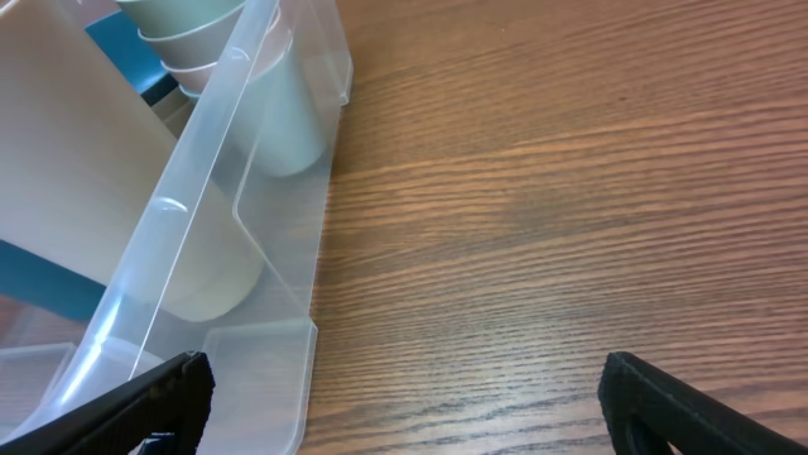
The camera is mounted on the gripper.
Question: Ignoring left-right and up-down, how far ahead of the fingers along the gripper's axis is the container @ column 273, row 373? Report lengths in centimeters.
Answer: Roughly 8.3 cm.

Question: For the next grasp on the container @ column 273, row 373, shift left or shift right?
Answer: It's left for the container @ column 273, row 373.

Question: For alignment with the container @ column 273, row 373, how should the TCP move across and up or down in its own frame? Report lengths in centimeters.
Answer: It's 6.4 cm to the left and 8.1 cm down.

